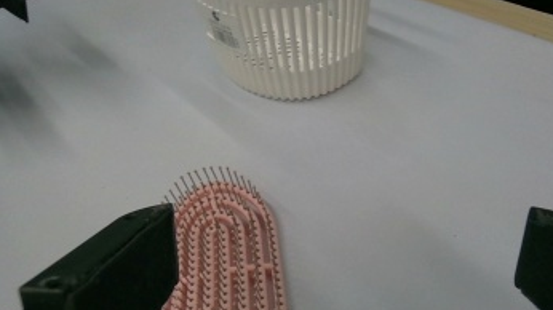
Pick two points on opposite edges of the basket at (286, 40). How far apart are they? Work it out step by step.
Physical size ≈ 12.5 cm
Edge pixels: (213, 48), (362, 48)
Apparent size = 362 − 213 = 149 px
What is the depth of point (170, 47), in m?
0.369
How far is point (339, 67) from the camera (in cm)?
28.3
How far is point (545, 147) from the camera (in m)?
0.248
